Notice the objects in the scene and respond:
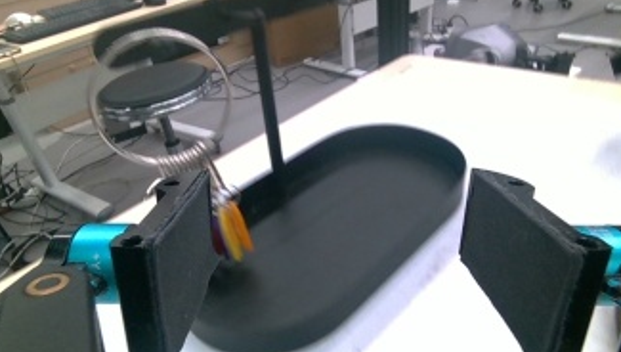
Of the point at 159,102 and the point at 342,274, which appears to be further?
the point at 159,102

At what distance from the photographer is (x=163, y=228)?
0.077 metres

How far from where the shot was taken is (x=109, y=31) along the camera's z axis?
0.793 feet

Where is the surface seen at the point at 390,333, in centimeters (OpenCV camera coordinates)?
(5.4, 10.6, 27.4)

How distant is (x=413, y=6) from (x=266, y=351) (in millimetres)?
2626

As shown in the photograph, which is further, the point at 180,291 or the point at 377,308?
the point at 377,308

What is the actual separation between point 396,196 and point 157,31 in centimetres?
24.9

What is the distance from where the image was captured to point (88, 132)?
7.082 feet

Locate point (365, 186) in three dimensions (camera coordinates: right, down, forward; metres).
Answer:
(0.055, 0.011, 0.417)

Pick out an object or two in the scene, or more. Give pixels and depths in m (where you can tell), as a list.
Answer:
- tray [346, 215]: 0.382 m
- ring [157, 98]

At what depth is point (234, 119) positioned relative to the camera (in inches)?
83.22

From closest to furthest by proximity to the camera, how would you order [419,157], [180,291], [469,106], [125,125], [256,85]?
[180,291]
[419,157]
[469,106]
[125,125]
[256,85]

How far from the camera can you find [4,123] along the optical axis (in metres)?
2.200

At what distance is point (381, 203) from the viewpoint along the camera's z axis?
39.0 centimetres

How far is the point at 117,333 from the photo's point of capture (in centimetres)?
29.7

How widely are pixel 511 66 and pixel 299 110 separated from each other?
3.268ft

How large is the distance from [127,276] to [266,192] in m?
0.330

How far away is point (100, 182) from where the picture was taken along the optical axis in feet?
5.657
